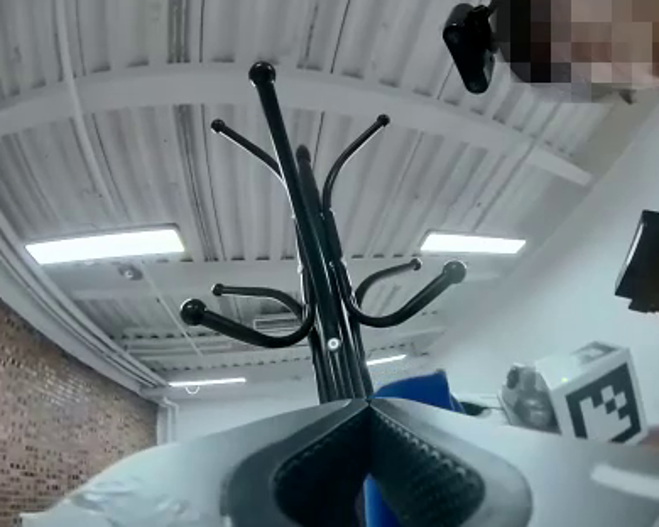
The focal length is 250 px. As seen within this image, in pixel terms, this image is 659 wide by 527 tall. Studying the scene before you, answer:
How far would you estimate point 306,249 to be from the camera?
257 mm

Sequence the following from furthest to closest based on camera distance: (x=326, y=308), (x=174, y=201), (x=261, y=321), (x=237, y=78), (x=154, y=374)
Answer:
(x=154, y=374) → (x=261, y=321) → (x=174, y=201) → (x=237, y=78) → (x=326, y=308)

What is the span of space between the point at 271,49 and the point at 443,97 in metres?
1.117

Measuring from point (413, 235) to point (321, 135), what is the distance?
4.617 ft

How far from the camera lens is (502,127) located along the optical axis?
1.417 m

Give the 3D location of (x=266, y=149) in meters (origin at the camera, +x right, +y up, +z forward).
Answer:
(-0.430, 0.756, 1.632)

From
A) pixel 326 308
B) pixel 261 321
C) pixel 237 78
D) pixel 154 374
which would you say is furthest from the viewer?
pixel 154 374

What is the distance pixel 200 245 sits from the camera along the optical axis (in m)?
2.192

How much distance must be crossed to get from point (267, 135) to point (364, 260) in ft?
5.130

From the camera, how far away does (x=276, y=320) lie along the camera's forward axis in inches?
117.93

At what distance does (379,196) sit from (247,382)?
386.6 centimetres

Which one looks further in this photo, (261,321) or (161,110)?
(261,321)

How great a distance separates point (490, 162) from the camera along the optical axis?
1.871 m

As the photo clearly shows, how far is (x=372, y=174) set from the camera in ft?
6.250

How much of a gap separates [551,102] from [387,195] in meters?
1.607

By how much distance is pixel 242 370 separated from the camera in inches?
167.76

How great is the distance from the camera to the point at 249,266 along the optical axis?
94.66 inches

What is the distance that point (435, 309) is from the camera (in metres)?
3.698

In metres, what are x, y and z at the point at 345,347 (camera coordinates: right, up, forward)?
(0.014, -0.075, 0.223)

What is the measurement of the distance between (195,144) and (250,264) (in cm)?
120.0

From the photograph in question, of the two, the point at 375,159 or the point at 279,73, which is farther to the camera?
the point at 375,159

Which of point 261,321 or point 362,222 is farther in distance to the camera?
point 261,321

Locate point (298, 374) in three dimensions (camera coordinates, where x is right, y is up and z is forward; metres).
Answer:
(-0.587, -1.973, 4.378)
